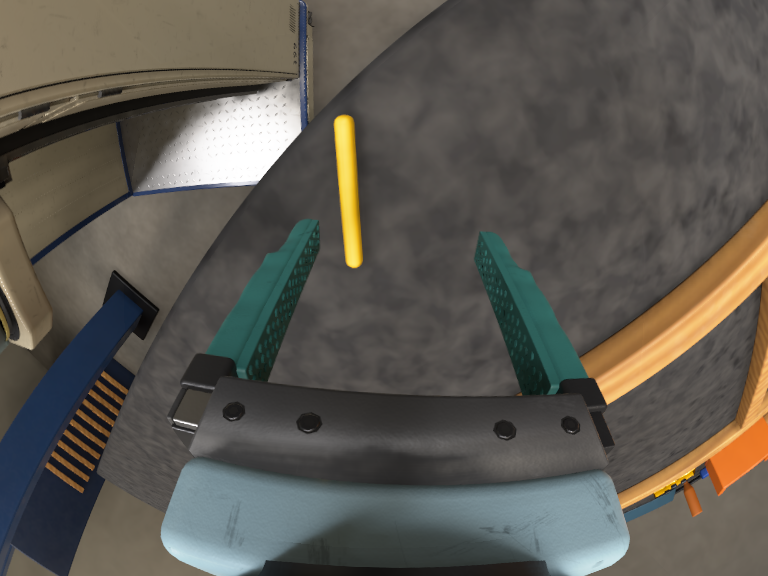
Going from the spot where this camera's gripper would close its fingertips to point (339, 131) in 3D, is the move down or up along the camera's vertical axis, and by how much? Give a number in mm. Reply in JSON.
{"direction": "up", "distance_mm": 115}

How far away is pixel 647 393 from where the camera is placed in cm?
51.1

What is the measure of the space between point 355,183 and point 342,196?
0.018 m

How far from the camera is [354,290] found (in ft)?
1.273

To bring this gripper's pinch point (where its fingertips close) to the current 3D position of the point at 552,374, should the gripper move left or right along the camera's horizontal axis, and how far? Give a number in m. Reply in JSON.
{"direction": "right", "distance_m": 0.040}

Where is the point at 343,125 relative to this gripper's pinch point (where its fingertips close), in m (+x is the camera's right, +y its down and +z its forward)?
(-0.043, -0.119, 0.102)

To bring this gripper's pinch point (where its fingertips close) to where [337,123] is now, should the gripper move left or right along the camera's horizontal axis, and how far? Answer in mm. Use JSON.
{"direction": "left", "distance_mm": 49}

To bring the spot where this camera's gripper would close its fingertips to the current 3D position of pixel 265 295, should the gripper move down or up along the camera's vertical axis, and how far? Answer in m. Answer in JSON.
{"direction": "down", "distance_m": 0.027}

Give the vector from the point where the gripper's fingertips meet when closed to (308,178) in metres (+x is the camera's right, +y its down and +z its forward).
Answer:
(-0.083, -0.085, 0.147)

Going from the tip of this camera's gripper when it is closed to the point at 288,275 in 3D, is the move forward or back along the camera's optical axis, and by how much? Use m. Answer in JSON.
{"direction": "back", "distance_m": 0.050}

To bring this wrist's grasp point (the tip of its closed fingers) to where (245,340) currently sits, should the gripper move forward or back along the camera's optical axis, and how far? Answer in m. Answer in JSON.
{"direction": "back", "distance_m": 0.080}

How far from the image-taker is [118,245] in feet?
4.324

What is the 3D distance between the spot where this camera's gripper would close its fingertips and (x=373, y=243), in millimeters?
189

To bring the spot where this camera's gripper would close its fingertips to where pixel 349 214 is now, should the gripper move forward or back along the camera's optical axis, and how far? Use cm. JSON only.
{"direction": "forward", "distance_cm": 15.0}

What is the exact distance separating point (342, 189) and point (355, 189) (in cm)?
1.2

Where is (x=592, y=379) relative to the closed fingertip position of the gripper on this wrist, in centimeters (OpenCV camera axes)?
(5.1, 5.0, -8.8)

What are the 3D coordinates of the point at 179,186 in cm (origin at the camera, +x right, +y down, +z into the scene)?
(-73.7, -36.6, 100.0)

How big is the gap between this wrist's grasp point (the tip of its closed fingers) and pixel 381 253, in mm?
194

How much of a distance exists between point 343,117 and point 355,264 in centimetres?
15.0

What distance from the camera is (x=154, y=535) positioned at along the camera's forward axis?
2.120 m
